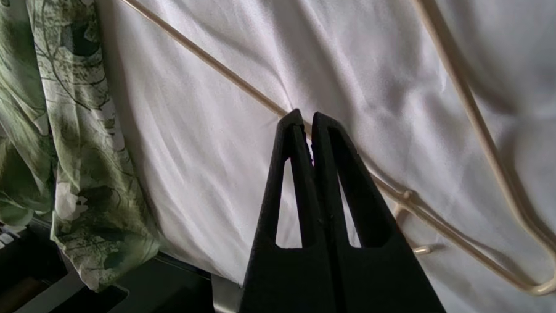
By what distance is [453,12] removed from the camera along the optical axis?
4.87 inches

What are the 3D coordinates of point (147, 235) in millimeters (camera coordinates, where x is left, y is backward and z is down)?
(127, -387, 76)

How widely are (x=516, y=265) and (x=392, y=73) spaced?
0.100 m

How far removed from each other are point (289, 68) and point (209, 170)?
11.1cm

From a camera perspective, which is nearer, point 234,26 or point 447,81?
point 447,81

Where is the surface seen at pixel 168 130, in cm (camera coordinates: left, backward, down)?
(7.1, -25.5, -1.7)

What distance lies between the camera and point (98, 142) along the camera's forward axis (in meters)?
0.290

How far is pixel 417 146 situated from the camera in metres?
0.161

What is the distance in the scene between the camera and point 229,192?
0.263 m

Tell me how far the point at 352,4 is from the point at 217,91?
9.5cm

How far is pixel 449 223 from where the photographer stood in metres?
0.176

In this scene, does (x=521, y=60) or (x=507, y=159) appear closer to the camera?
(x=521, y=60)

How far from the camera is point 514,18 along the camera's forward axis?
0.116 m

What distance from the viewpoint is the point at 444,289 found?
0.677 ft

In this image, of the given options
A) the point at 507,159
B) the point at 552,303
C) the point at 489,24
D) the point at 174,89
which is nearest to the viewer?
the point at 489,24

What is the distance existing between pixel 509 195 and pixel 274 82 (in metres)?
0.108

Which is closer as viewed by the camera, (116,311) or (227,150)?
(227,150)

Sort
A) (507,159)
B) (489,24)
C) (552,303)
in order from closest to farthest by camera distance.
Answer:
(489,24)
(507,159)
(552,303)

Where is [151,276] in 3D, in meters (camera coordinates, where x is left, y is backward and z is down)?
(0.152, -0.481, 0.144)

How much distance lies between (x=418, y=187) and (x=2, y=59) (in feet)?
0.875

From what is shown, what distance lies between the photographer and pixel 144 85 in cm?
24.2

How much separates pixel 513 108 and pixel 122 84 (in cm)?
21.8

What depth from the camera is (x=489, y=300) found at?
194mm
